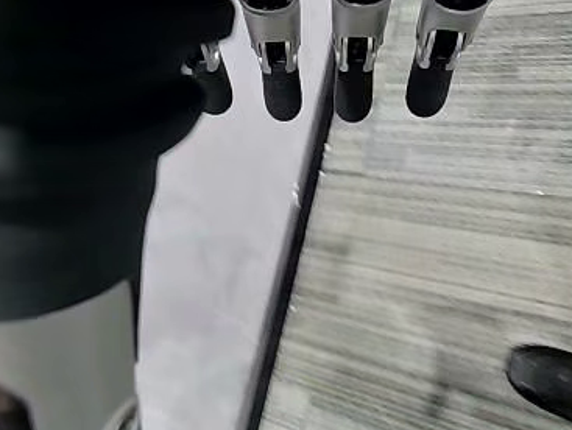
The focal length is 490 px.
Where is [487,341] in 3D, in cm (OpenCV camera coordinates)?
(25.3, 16.0, 60.9)

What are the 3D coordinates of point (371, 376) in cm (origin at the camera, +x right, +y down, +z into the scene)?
(11.8, 22.2, 67.2)

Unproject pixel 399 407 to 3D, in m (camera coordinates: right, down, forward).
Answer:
(0.151, 0.255, 0.645)

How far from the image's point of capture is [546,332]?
57.9cm

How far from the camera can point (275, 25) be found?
0.14 m

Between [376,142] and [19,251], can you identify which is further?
[376,142]

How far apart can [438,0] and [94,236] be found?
0.11 meters

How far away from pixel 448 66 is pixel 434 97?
16mm

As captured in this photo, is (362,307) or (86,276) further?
(362,307)

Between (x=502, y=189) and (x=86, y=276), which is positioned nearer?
(x=86, y=276)

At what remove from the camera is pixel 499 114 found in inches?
25.98

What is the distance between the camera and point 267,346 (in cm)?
70.3

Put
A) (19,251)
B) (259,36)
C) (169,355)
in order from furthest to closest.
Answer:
(169,355) > (259,36) > (19,251)

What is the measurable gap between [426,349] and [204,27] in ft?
2.10

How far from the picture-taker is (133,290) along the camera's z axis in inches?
3.25

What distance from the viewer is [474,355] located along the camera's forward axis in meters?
0.61

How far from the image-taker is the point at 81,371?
7.5 centimetres

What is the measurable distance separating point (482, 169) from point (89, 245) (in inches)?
25.99

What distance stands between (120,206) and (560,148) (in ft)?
2.18

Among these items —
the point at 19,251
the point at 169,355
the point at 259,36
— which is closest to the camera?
the point at 19,251

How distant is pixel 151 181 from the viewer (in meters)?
0.07

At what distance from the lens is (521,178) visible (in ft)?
2.06

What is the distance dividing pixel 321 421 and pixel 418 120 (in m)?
0.46
